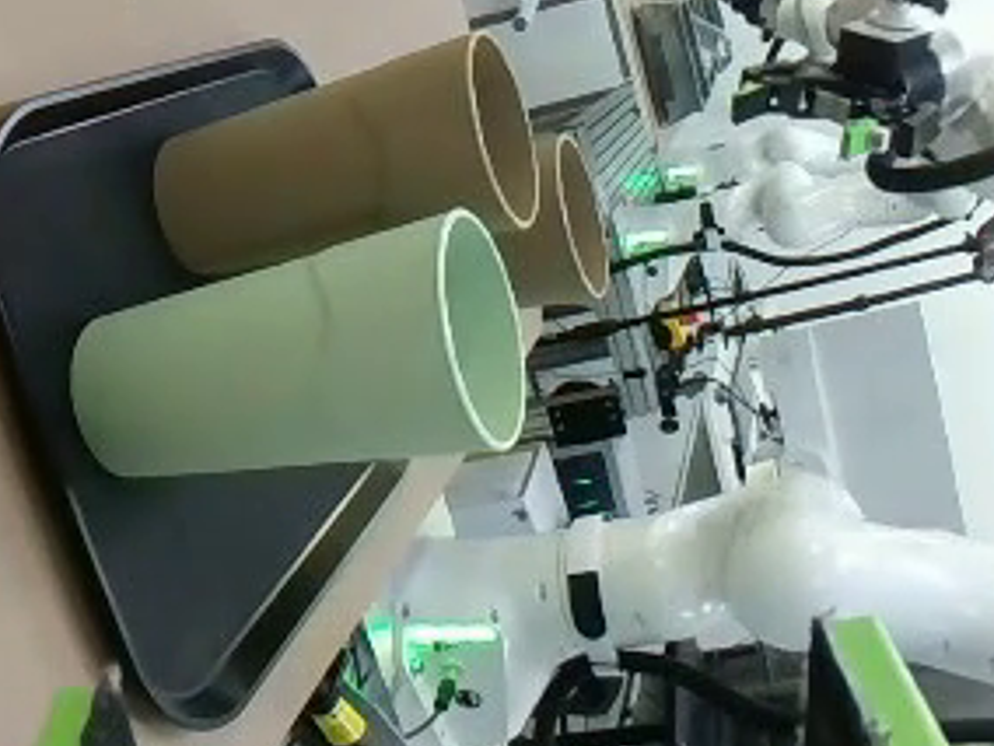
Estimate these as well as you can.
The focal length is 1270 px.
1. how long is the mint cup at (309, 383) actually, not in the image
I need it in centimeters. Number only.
16.6
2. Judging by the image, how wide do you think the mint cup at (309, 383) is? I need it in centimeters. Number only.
7.2
